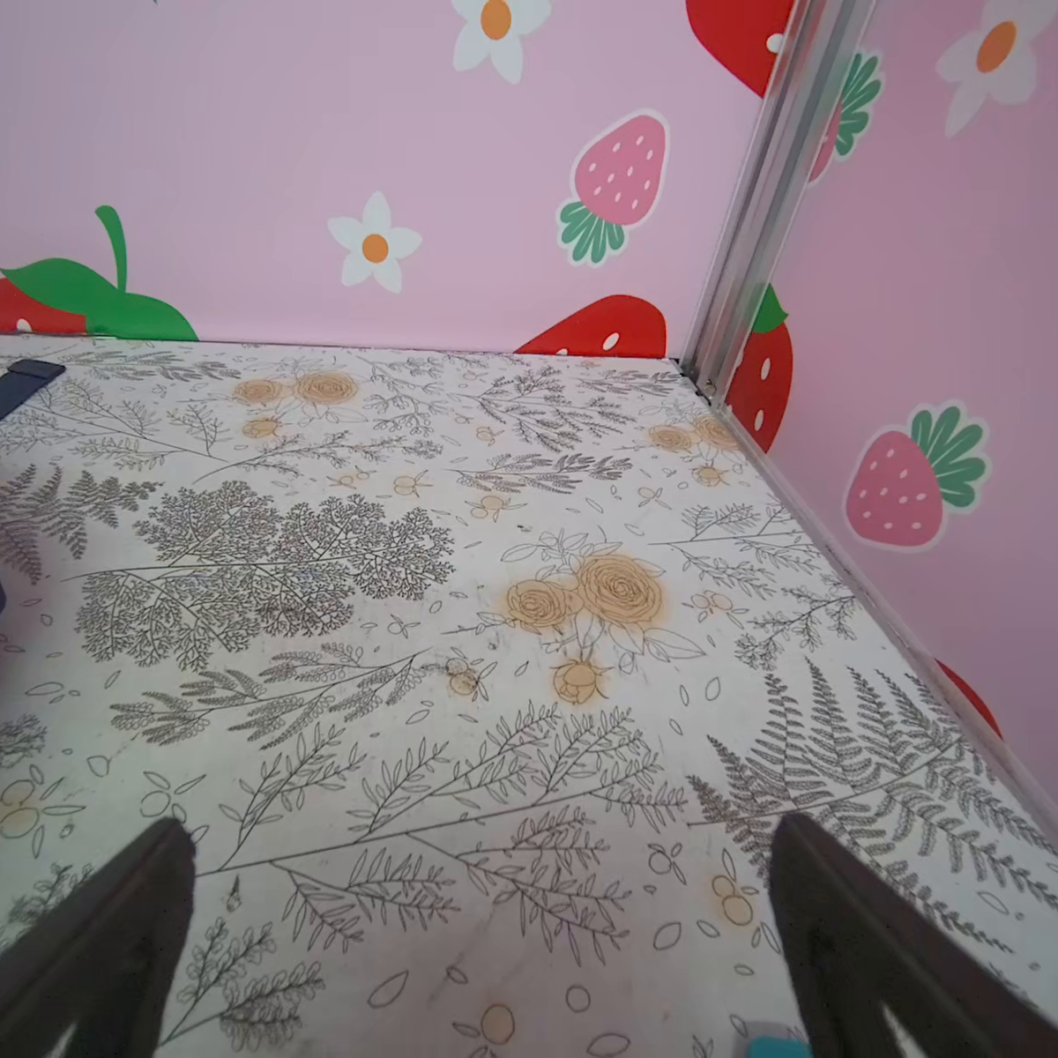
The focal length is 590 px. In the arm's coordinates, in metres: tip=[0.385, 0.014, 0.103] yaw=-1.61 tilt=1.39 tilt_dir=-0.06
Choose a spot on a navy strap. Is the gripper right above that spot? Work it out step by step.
Navy strap: pixel (29, 376)
Going straight down, the gripper lands at: (439, 1038)
Error right in the picture ≈ -0.256 m
Error up in the picture ≈ 0.283 m
Picture right, in the arm's axes = (cos(yaw), sin(yaw)) = (cos(-1.61), sin(-1.61)) = (-0.039, -0.999)
Picture up, in the arm's axes = (-sin(yaw), cos(yaw)) = (0.999, -0.039)
Move = error right × picture right + error up × picture up = -0.256 × (-0.039, -0.999) + 0.283 × (0.999, -0.039) = (0.293, 0.245) m
New position = tip + move = (0.385, 0.014) + (0.293, 0.245) = (0.678, 0.259) m
Distance to move = √(0.293² + 0.245²) = 0.382 m
Lined up (within 0.02 m)? 0.382 ≥ 0.02, so no
